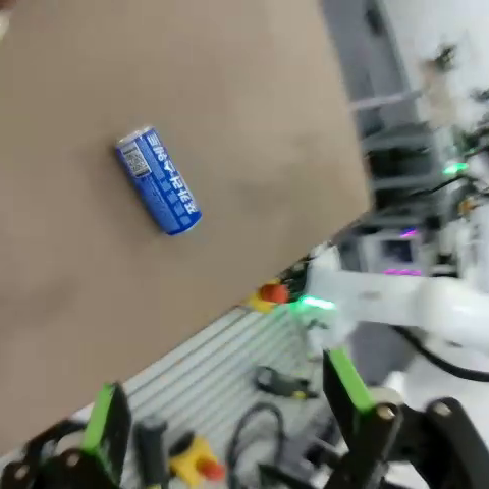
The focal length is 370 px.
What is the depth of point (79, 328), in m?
0.417
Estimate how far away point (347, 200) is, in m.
0.927
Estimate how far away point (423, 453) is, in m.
0.084
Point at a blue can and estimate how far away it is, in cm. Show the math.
Location: (142, 152)
Opposite edges: (132, 134), (186, 231)
Size in the image = √((186 − 132)² + (231 − 134)²) = 111 px
Physical size ≈ 13.8 cm
Distance = focal length × physical size ÷ size in the image = 370 × 13.8 ÷ 111 = 46.0 cm
